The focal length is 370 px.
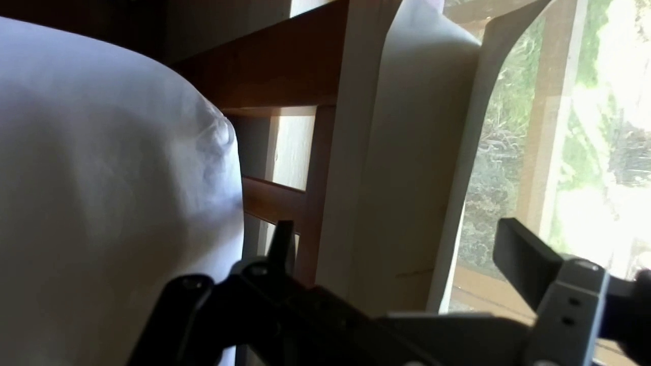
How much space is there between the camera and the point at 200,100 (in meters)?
0.31

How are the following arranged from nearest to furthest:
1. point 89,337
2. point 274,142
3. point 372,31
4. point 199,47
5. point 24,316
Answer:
point 372,31 < point 24,316 < point 89,337 < point 274,142 < point 199,47

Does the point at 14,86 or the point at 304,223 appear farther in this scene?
the point at 304,223

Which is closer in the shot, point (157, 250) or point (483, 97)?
point (483, 97)

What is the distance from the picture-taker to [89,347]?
9.83 inches

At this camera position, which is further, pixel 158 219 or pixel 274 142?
pixel 274 142

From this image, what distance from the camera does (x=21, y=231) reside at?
0.709 feet

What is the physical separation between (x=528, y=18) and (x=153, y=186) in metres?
0.25

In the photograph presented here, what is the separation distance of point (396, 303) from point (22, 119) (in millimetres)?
248

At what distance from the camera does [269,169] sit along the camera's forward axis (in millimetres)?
453

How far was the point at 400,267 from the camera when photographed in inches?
9.15

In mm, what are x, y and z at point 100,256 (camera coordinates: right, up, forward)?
(-149, -46, 245)

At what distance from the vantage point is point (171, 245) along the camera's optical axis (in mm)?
276

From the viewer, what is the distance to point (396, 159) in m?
0.21

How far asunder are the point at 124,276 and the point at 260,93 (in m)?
0.19

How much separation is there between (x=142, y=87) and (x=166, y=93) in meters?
0.02

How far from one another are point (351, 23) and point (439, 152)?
0.09 meters

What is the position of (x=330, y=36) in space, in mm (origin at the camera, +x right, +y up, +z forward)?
(2, 106, 265)

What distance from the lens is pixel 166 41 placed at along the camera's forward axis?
963 millimetres

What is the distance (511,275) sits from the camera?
14.8 cm

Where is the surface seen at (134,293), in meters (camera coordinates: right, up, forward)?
(-0.136, -0.076, 0.262)

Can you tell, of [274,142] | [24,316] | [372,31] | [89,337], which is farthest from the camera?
[274,142]

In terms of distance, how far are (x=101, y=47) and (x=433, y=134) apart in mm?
243
